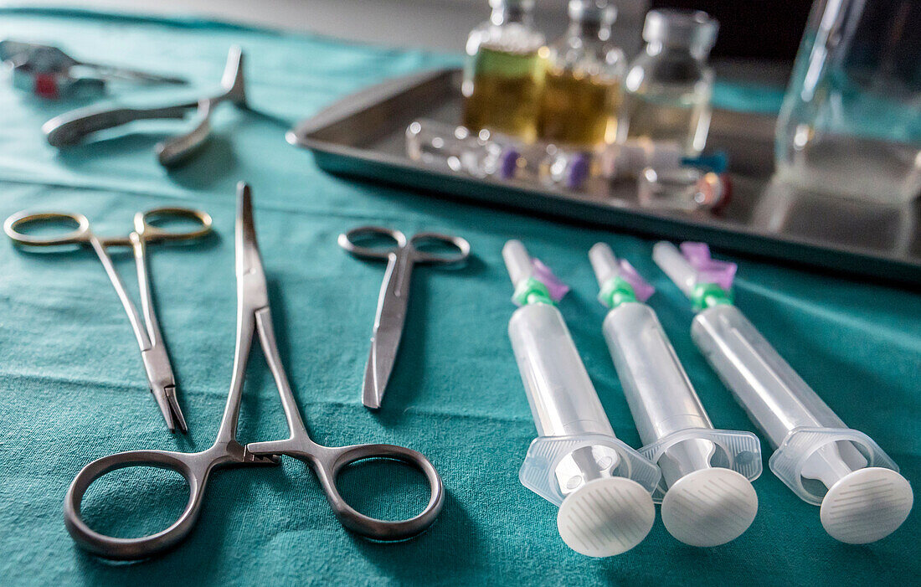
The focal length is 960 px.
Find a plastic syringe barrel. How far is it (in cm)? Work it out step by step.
Position in the image: (758, 375)
Edges: (698, 314), (810, 427)
Size in pixels = sqrt((810 - 698)^2 + (427 - 314)^2) = 159 px
Real size: about 5.2 cm
Depth = focal length * real size / size in pixels = 960 * 5.2 / 159 = 31.4 cm
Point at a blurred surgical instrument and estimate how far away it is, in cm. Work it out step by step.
Position in the image: (172, 146)
Edges: (48, 141), (244, 97)
Size in pixels = sqrt((244 - 48)^2 + (141 - 97)^2) = 201 px
Real size: about 9.6 cm
Depth = focal length * real size / size in pixels = 960 * 9.6 / 201 = 45.9 cm
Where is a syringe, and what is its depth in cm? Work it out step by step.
Position in the image: (573, 429)
Edges: (507, 244), (618, 553)
Size in pixels = sqrt((618 - 507)^2 + (553 - 244)^2) = 328 px
Real size: about 9.1 cm
Depth = focal length * real size / size in pixels = 960 * 9.1 / 328 = 26.6 cm
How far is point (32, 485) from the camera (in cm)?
25.9
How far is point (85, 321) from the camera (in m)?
0.33
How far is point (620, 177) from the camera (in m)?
0.48
